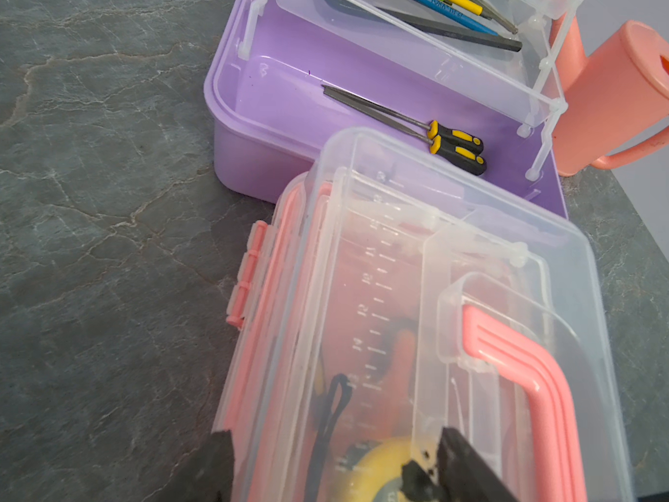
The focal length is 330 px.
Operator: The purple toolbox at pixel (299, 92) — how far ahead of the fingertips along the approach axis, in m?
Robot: 0.268 m
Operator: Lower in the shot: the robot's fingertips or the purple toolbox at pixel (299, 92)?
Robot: The robot's fingertips
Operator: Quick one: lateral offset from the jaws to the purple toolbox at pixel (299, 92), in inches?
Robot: Left 0.9 in
